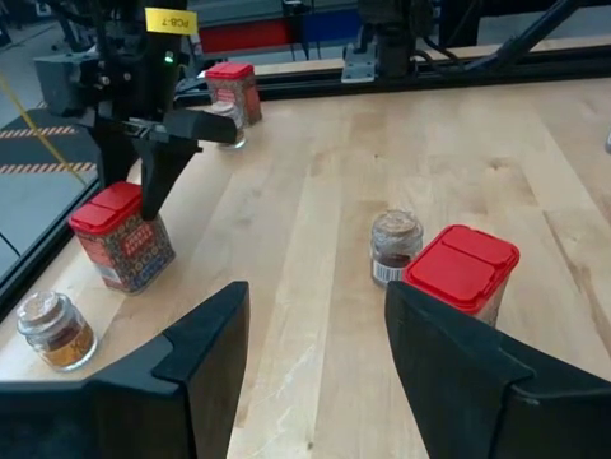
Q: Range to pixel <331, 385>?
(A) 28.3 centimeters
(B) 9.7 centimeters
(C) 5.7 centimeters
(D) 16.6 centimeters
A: A
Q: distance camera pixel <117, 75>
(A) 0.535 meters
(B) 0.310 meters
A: B
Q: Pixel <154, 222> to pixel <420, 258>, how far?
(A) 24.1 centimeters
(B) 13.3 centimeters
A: A
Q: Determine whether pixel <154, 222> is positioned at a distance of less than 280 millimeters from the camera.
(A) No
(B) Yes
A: A
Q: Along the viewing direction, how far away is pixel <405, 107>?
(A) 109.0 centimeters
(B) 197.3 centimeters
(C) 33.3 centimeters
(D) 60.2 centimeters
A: D
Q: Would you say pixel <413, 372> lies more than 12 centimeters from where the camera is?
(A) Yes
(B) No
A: B
